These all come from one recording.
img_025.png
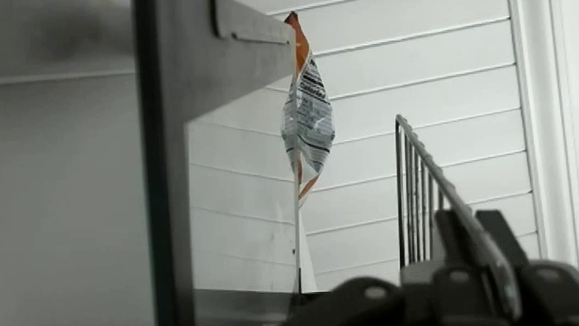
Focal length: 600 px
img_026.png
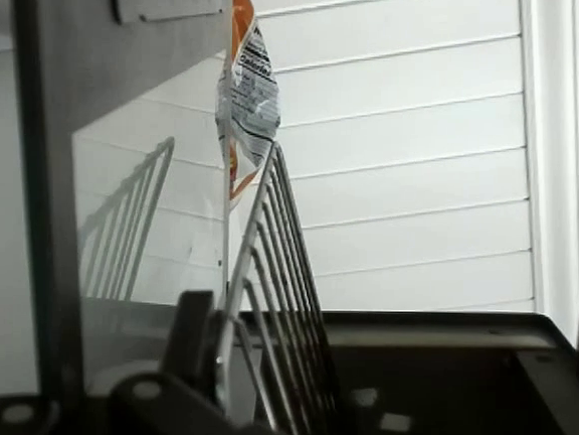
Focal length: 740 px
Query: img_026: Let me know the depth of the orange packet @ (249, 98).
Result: Somewhere near 481 mm.
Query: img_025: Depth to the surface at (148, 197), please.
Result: It's roughly 102 mm from the lens.
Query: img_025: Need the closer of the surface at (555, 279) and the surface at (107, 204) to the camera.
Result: It's the surface at (555, 279).
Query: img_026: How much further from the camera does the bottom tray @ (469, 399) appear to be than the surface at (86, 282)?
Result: My estimate is 266 mm.
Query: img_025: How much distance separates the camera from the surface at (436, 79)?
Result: It's roughly 1076 mm from the lens.
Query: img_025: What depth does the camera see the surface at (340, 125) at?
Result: It's 1109 mm away.
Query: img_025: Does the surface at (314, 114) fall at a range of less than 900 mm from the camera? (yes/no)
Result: Yes.
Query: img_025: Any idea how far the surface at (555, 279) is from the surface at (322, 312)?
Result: Approximately 50 mm.
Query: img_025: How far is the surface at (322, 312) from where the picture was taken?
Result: 112 mm or so.
